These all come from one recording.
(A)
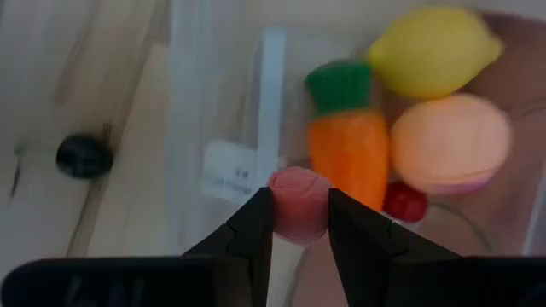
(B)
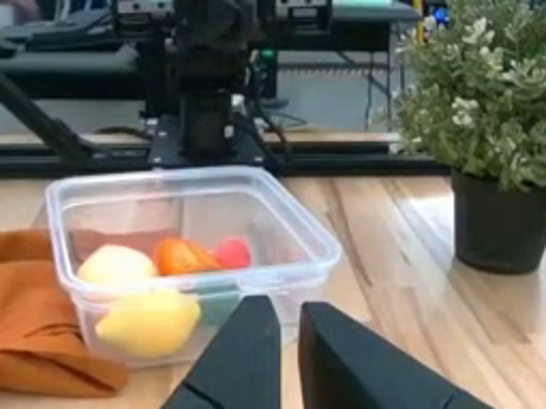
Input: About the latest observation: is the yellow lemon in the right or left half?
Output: Left
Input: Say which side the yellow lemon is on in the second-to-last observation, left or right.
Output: Right
